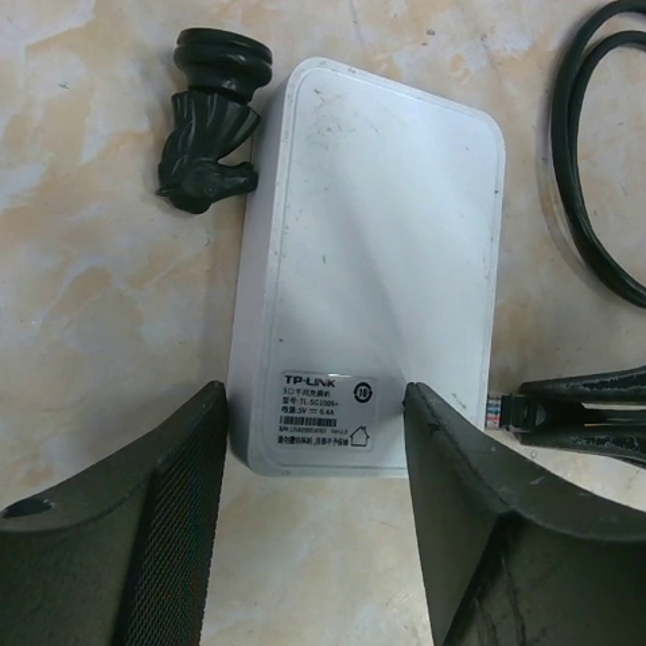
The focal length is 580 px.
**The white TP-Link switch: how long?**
roughly 102mm

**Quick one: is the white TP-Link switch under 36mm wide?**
no

